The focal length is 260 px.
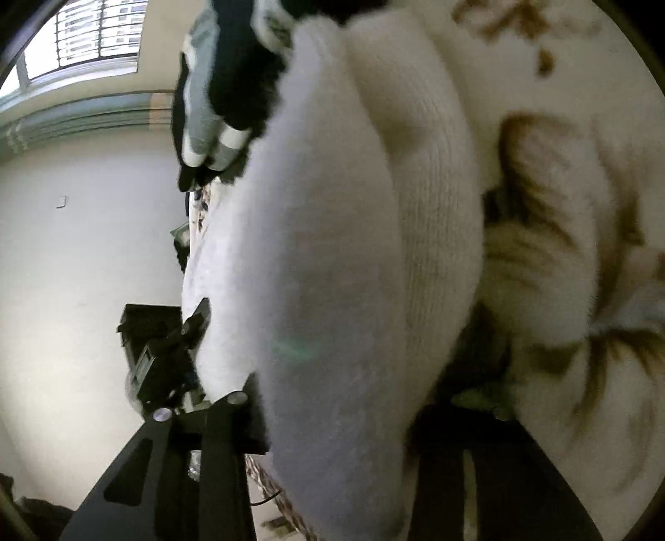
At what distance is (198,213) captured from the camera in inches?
22.25

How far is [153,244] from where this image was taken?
1577 millimetres

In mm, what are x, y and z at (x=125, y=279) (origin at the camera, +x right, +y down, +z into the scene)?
(-1509, -20, 1442)

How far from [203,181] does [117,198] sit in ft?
5.980

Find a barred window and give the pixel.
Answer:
(95, 38)

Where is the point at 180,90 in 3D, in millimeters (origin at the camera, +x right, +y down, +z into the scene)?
(-213, -272, 238)

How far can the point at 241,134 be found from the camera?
0.670 feet

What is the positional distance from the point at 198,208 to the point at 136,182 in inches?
61.27

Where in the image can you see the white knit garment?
(332, 258)

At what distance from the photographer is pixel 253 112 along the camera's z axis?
0.566ft

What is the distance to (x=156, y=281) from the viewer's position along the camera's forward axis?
1610 mm

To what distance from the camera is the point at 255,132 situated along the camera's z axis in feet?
0.661

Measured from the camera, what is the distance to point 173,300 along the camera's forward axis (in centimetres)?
172.5

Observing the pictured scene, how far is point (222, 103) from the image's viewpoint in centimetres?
16.0

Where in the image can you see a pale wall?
[75, 229]
